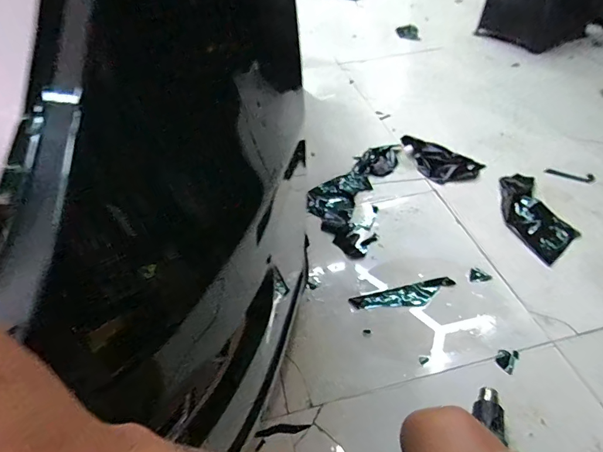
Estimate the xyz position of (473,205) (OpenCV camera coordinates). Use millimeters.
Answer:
(551, -67, 1295)

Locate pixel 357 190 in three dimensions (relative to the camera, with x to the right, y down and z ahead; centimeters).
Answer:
(19.3, -12.1, 140.1)

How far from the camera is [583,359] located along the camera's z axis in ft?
2.88

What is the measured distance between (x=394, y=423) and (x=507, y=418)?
0.724 feet

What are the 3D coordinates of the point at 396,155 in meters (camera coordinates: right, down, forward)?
(0.359, -0.265, 1.533)

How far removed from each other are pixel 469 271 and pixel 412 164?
0.53 m

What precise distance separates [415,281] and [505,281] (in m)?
0.24

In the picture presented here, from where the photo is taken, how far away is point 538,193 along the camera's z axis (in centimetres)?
132.8

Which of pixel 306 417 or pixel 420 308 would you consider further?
pixel 420 308

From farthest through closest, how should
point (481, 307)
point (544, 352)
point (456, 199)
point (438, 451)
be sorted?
1. point (456, 199)
2. point (481, 307)
3. point (544, 352)
4. point (438, 451)

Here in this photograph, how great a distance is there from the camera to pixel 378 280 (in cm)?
112.1

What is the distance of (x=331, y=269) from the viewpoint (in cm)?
113.1

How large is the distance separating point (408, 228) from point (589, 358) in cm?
57.2

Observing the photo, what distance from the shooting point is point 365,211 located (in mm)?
1322

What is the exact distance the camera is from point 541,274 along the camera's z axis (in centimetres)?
107.8

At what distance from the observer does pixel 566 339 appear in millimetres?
913

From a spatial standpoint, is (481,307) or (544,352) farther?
(481,307)

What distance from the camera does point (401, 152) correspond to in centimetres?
153.3

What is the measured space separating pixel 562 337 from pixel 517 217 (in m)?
0.43

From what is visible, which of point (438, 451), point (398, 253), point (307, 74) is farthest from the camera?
point (307, 74)

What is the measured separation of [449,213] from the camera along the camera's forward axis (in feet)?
4.30

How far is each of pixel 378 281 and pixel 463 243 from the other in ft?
0.99

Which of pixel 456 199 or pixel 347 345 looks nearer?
pixel 347 345
